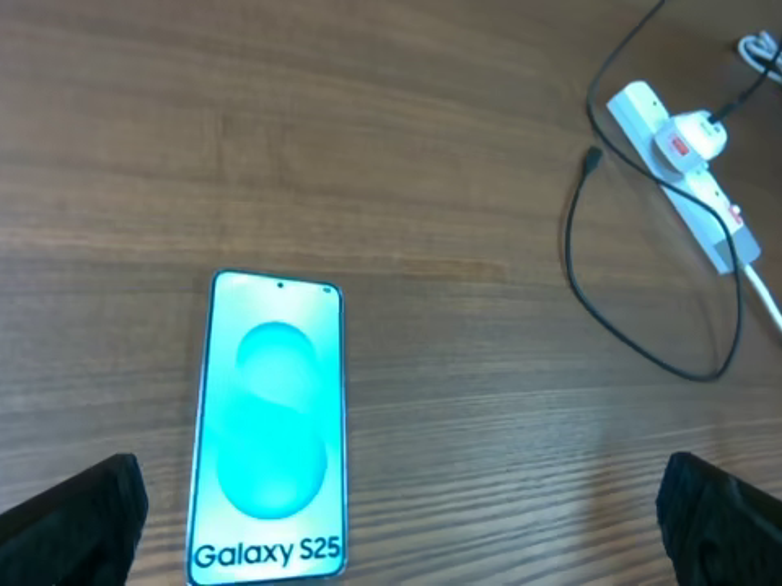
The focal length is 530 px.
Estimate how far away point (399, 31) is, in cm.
42.3
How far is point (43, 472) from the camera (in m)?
0.211
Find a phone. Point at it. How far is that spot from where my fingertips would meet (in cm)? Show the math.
Where the fingertips would meet: at (399, 480), depth ≈ 9.5 cm
Phone: at (267, 477), depth ≈ 24.0 cm
Ahead = object depth − fingertip depth = 24.0 − 9.5 = 14.5 cm
Right of the fingertips ≈ -6.1 cm
Down from the fingertips ≈ 5.0 cm
Distance = √(ahead² + right² + down²) = √(14.5² + (-6.1)² + 5.0²) = 16.5 cm
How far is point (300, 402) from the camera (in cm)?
26.0
